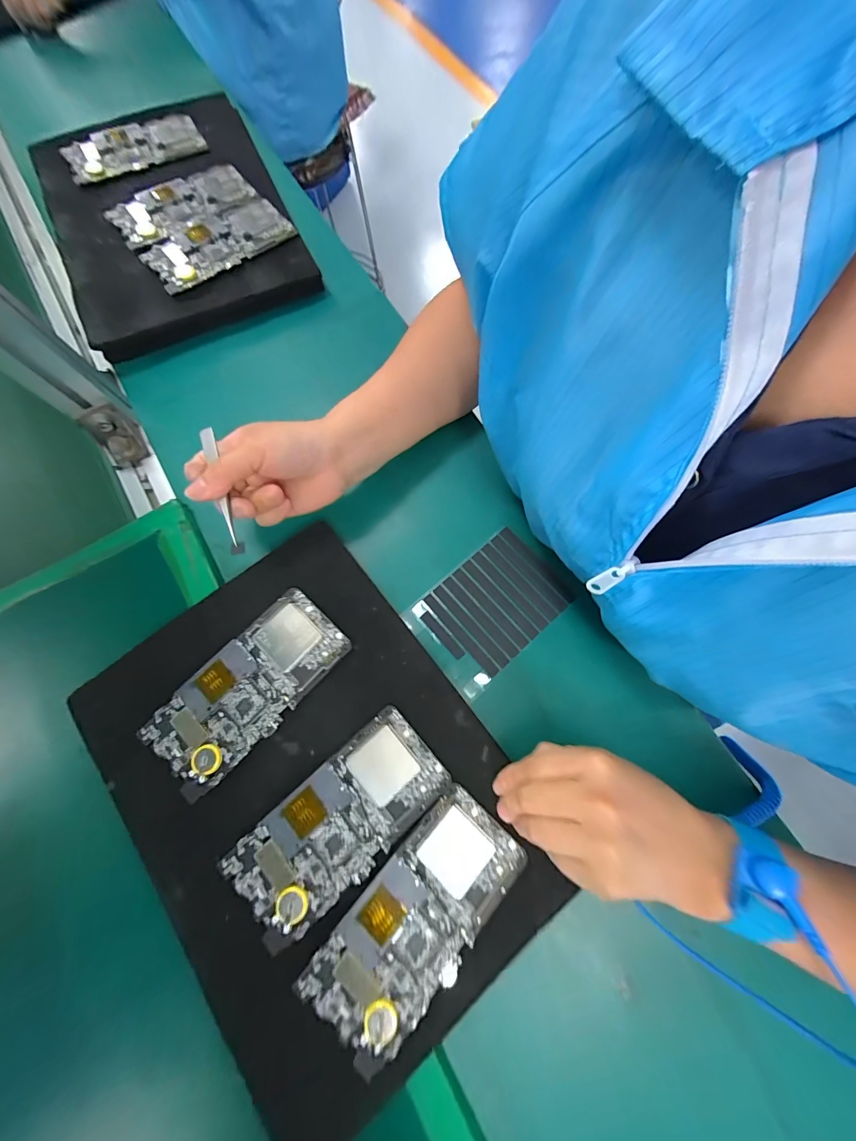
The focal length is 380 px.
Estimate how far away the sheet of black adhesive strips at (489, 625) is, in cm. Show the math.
Opposite edges: (435, 661), (548, 563)
Real size ~ 13.4 cm
Size in pixels = sqrt((548 - 435)**2 + (661 - 563)**2) = 150 px
Depth = focal length * real size / size in pixels = 380 * 13.4 / 150 = 33.9 cm
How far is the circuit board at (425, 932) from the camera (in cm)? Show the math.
Opposite edges: (499, 824), (335, 1031)
Real size ~ 17.4 cm
Size in pixels = sqrt((499 - 335)**2 + (1031 - 824)**2) = 264 px
Depth = focal length * real size / size in pixels = 380 * 17.4 / 264 = 25.0 cm
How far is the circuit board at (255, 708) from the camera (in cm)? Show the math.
Opposite edges: (169, 769), (331, 620)
Real size ~ 17.0 cm
Size in pixels = sqrt((331 - 169)**2 + (769 - 620)**2) = 220 px
Depth = focal length * real size / size in pixels = 380 * 17.0 / 220 = 29.4 cm
